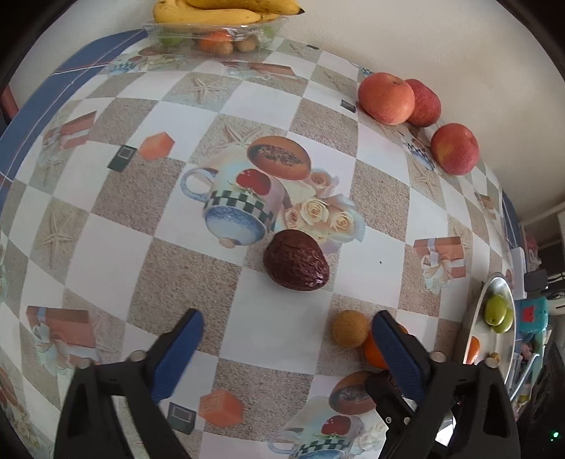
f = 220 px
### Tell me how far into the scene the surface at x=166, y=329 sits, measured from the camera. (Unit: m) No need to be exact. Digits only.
0.11

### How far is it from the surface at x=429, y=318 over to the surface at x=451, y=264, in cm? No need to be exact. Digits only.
7

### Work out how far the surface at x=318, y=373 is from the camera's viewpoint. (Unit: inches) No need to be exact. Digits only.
5

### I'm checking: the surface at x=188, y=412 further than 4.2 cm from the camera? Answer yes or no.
yes

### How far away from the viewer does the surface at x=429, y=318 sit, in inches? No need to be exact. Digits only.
7

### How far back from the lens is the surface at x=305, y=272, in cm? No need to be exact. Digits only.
12

